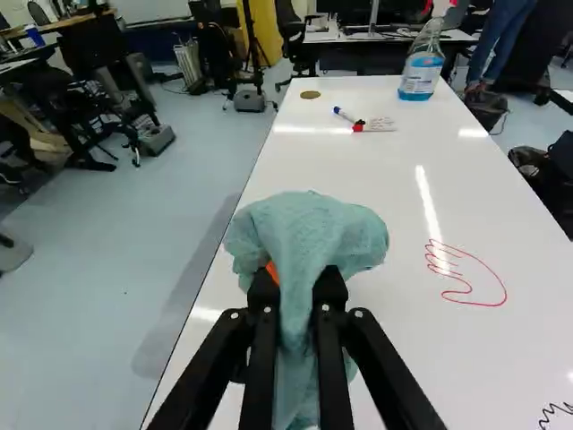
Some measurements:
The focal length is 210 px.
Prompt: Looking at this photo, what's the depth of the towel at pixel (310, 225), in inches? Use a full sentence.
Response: The range from the camera to the towel at pixel (310, 225) is 6.1 in.

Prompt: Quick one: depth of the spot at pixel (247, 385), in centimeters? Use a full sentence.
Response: Relative to the camera, the spot at pixel (247, 385) sits at a depth of 8.9 cm.

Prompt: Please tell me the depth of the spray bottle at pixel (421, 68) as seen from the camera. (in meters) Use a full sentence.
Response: The camera sees the spray bottle at pixel (421, 68) at a depth of 0.640 m.

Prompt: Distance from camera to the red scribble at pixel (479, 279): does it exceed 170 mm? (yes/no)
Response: yes

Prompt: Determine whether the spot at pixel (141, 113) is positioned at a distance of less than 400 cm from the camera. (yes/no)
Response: yes

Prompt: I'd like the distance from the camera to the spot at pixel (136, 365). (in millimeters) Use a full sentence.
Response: Along the camera's viewing axis, the spot at pixel (136, 365) is 925 mm out.

